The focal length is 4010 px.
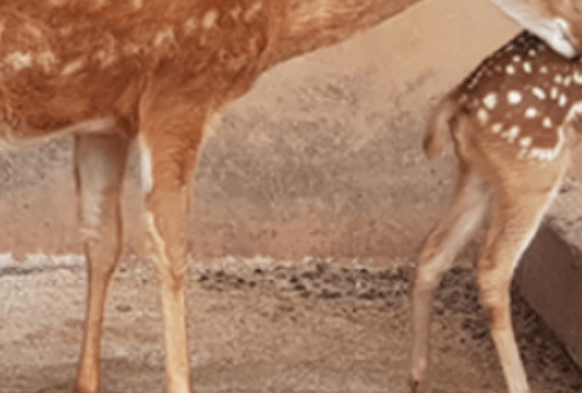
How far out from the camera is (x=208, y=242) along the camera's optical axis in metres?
14.3

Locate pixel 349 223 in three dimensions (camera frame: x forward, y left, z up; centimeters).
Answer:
(1428, -21, -10)

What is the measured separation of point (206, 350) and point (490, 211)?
4.20 feet

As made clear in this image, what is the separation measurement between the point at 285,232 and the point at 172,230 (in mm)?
4007

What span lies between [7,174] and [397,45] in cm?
145

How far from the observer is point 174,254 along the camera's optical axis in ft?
33.9

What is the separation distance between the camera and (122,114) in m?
10.2

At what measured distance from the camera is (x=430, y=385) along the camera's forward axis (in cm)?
1142

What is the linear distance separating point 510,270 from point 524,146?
0.37 metres

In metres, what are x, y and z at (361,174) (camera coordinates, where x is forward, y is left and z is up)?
(14.21, -0.25, 0.08)

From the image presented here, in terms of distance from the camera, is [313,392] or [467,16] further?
[467,16]

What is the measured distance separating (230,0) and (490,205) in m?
1.59

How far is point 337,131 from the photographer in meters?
14.2

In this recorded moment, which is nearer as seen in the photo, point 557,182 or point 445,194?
point 557,182

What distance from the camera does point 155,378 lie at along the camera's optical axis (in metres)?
12.0

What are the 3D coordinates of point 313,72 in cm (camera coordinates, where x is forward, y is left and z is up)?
(1415, -8, 44)

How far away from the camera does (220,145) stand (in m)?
14.2

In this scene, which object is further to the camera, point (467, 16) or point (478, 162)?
point (467, 16)

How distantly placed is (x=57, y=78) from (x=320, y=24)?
49.3 inches

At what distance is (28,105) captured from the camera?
383 inches

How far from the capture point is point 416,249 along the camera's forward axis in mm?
14353
